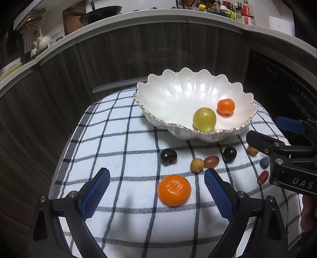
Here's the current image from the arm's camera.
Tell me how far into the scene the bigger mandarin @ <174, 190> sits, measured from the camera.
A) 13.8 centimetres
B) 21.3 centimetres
A

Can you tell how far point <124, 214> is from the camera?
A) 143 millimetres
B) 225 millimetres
A

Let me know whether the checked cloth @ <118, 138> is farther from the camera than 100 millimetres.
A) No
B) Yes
B

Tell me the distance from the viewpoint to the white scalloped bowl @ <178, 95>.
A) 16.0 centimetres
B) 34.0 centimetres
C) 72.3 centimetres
B

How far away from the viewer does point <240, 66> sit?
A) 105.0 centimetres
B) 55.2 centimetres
B

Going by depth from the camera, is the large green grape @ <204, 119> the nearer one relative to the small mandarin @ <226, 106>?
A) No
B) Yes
B

